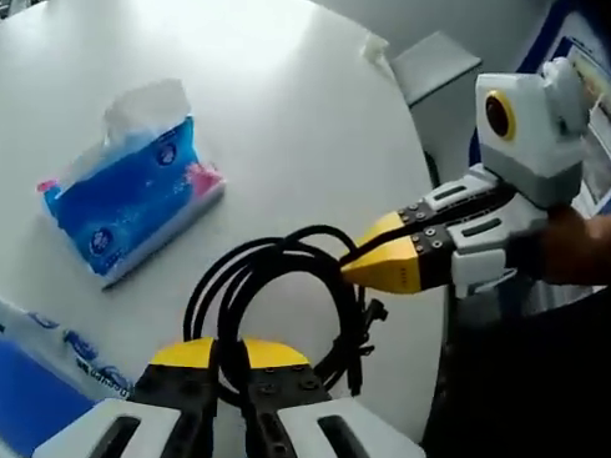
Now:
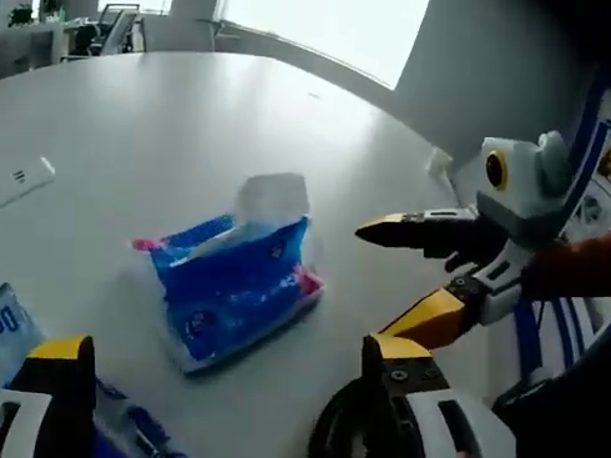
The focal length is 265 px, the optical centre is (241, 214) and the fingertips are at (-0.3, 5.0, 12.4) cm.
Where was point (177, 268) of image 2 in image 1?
[62, 198]
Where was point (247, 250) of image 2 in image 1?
[129, 162]
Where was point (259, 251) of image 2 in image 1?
[146, 160]
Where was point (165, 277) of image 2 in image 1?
[55, 210]
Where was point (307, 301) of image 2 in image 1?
[207, 197]
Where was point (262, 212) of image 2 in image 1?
[140, 123]
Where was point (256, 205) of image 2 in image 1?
[132, 117]
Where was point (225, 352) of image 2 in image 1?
[129, 262]
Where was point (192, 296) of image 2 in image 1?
[84, 219]
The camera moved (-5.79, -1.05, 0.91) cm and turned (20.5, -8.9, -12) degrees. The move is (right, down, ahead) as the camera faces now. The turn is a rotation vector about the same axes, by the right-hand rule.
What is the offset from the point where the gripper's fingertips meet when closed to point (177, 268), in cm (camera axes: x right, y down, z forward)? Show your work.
Match in image 1: (62, 198)
Lens distortion: too large to triangulate
Estimated depth ~ 14.4 cm
Right of the camera ~ -3.6 cm
Down from the camera ~ 3.1 cm
Offset = (right, down, depth) - fingertips = (-3.6, 3.1, 14.4) - (-0.3, 5.0, 12.4) = (-3.3, -1.9, 2.0) cm
Would closing now pinch that exact spot? no
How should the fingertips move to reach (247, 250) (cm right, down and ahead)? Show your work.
Match in image 1: (129, 162)
Lens distortion: too large to triangulate
Estimated depth ~ 16.8 cm
Right of the camera = (x - centre x) * depth / focal length = (247 - 241) * 16.8 / 265 = 0.4 cm
Down from the camera = (y - centre y) * depth / focal length = (250 - 214) * 16.8 / 265 = 2.3 cm
Offset = (right, down, depth) - fingertips = (0.4, 2.3, 16.8) - (-0.3, 5.0, 12.4) = (0.7, -2.7, 4.4) cm
Would closing now pinch that exact spot? no
